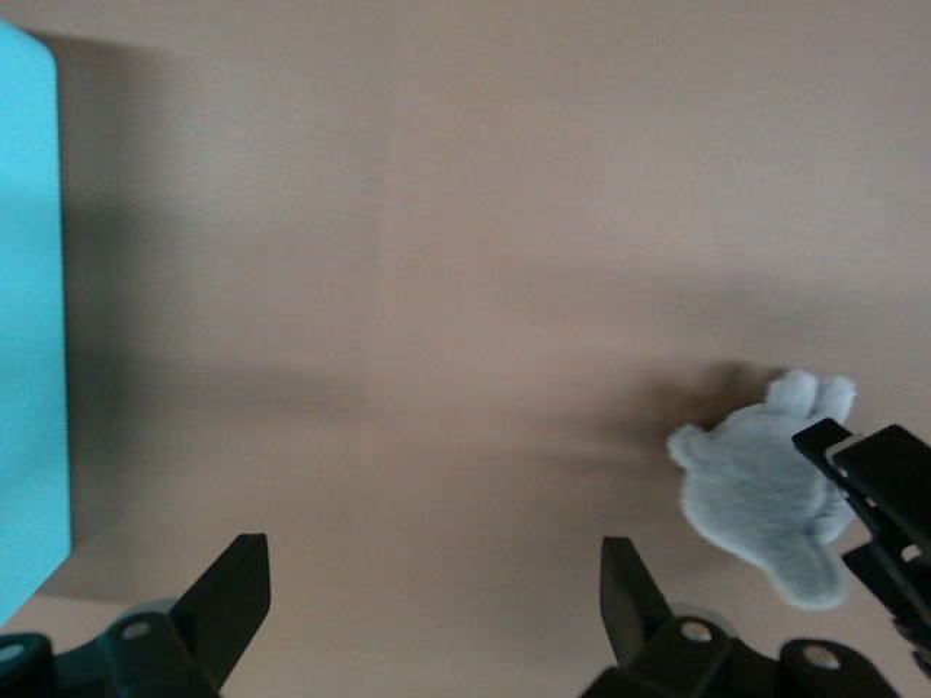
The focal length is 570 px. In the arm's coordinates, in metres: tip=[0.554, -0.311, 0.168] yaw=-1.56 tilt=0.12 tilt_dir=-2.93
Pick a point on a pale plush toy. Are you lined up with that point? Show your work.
Pale plush toy: at (754, 498)
Going straight down, the gripper lands at: (445, 401)
Gap right in the picture ≈ 0.161 m
Gap up in the picture ≈ -0.041 m
Picture right, in the arm's axes = (cos(yaw), sin(yaw)) = (cos(-1.56), sin(-1.56)) = (0.011, -1.000)
Picture up, in the arm's axes = (-sin(yaw), cos(yaw)) = (1.000, 0.011)
Move = gap right * picture right + gap up * picture up = 0.161 * (0.011, -1.000) + (-0.041) * (1.000, 0.011) = (-0.039, -0.161) m
Target = tip + move = (0.554, -0.311) + (-0.039, -0.161) = (0.515, -0.472) m
Length of the move = sqrt((-0.039)^2 + (-0.161)^2) = 0.166 m
Lined up (within 0.02 m)? 0.166 >= 0.02, so no
